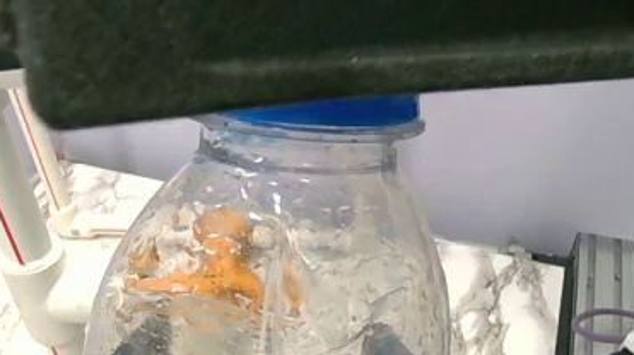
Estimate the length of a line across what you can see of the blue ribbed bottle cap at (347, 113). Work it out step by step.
True span ~ 2.2 cm
Edge pixels: (236, 119), (417, 110)
Span in the image = sqrt((417 - 236)**2 + (119 - 110)**2) = 181 px
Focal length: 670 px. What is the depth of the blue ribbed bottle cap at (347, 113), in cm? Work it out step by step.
Distance from the camera = focal length * true span / span in the image = 670 * 2.2 / 181 = 8.1 cm
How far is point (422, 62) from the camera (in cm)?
6.4
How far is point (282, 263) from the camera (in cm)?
7.8
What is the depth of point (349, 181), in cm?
7.9
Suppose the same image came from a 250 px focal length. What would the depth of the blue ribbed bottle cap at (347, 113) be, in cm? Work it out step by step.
Distance from the camera = focal length * true span / span in the image = 250 * 2.2 / 181 = 3.0 cm
